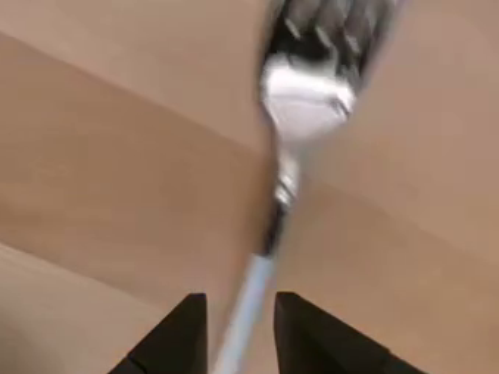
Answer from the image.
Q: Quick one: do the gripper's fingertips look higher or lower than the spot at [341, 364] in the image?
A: higher
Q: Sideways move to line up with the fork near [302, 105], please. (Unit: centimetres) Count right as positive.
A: 1.2
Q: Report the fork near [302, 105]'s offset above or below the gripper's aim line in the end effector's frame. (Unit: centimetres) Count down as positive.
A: -4.6
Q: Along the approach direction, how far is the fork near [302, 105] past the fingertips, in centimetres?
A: 1.8
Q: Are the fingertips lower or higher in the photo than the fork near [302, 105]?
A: lower
